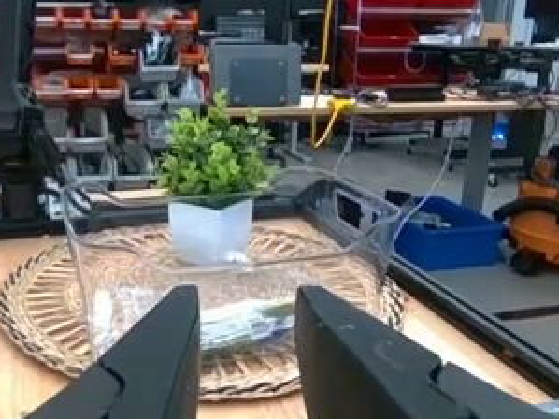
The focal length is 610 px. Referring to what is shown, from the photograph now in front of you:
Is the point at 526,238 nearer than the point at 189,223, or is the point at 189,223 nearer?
the point at 189,223

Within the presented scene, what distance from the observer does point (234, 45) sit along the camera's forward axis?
8.193 feet

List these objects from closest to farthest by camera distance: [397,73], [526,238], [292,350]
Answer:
[292,350] → [526,238] → [397,73]

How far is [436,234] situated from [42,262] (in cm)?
268.1

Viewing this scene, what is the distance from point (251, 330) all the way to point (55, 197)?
423 mm

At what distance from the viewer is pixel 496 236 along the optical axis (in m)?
3.233

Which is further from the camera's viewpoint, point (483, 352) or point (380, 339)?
point (483, 352)

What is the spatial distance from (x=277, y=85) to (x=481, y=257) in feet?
4.638

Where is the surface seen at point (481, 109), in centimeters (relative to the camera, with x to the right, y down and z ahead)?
(95.7, -48.6, 309.7)

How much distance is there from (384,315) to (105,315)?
23.9 centimetres

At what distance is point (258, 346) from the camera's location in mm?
476

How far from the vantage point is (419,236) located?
3.083 metres

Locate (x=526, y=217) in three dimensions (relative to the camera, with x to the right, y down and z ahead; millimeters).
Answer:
(1190, 40, 3179)

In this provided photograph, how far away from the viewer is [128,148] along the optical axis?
2.489 meters

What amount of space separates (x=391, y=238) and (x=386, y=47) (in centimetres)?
399.5

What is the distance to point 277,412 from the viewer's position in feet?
1.347

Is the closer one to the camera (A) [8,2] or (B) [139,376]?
(B) [139,376]

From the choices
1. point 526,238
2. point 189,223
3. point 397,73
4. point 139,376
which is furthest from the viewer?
point 397,73

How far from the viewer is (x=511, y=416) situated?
0.067m

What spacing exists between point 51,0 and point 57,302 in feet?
6.493

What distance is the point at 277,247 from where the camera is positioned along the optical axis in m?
0.683

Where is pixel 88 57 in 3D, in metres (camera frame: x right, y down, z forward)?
(-0.755, -0.603, 2.306)

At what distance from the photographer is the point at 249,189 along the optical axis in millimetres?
623
